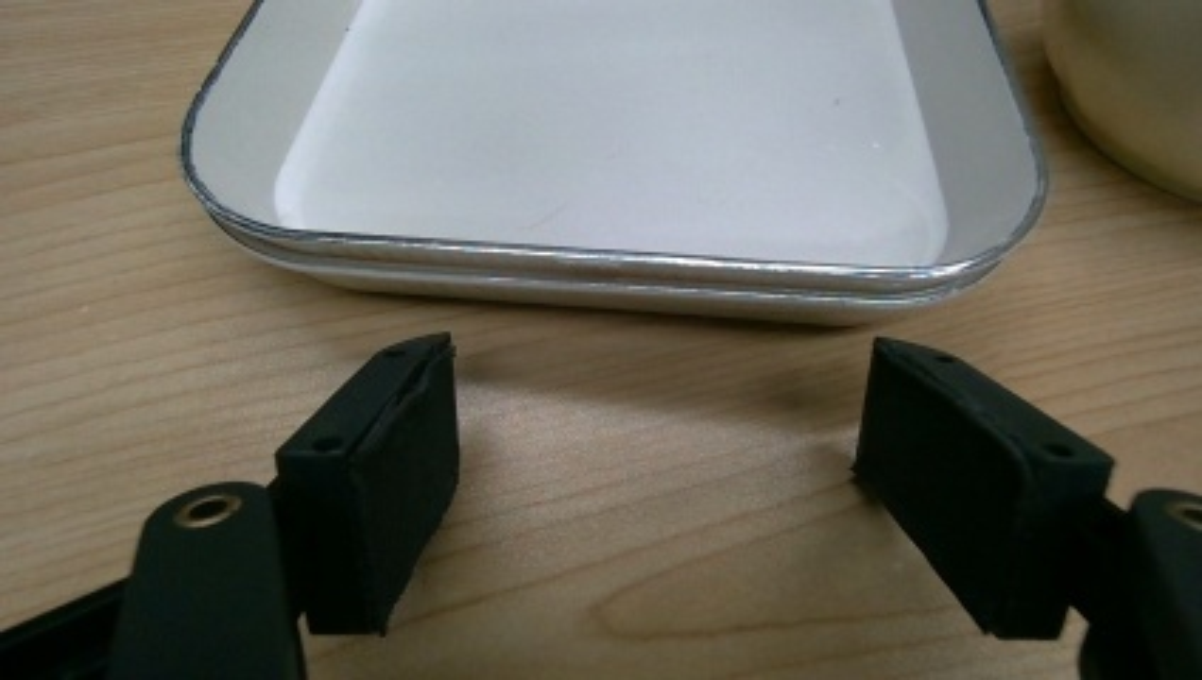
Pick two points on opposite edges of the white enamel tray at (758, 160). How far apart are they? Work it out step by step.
Real span ~ 14.8 cm
Opposite edges: (182, 161), (1038, 161)
Span in pixels = 1038 - 182 = 856 px
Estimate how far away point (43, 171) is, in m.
0.138
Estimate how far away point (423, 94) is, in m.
0.142
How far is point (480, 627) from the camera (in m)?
0.093
